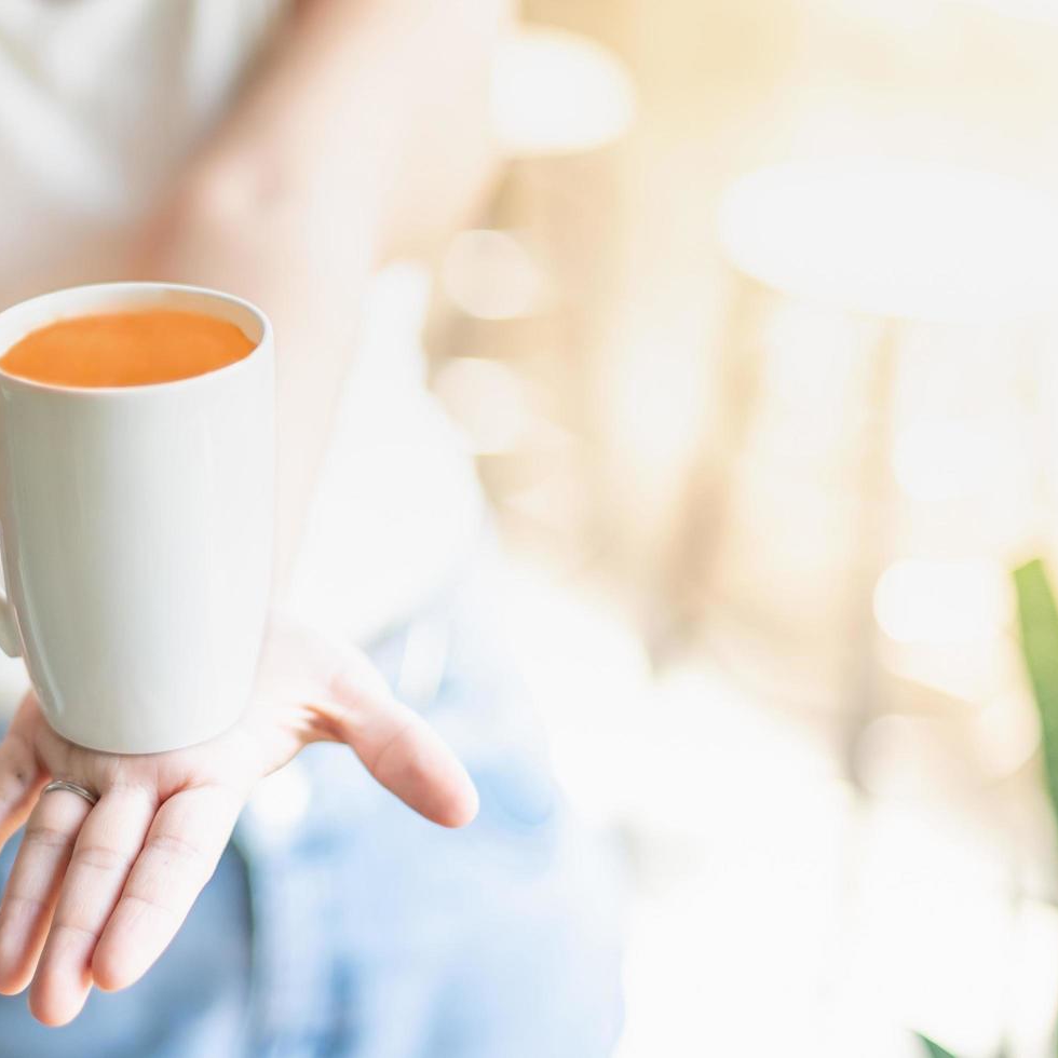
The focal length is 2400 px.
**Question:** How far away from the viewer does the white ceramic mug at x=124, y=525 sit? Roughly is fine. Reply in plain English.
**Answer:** The camera depth at the white ceramic mug at x=124, y=525 is 0.60m.

